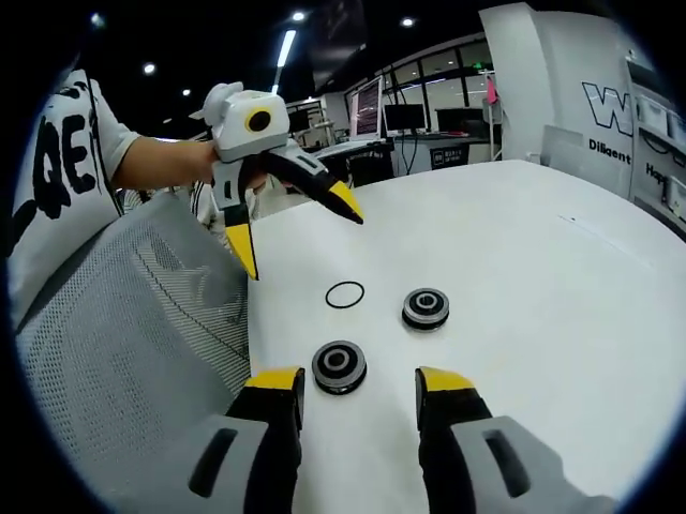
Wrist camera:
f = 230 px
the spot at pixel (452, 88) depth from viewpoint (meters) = 2.590
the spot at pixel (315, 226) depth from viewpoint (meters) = 0.432
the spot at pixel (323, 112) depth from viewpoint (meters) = 3.902
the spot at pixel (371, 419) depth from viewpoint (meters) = 0.131
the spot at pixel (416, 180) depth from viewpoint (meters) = 0.596
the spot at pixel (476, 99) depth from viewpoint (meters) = 2.355
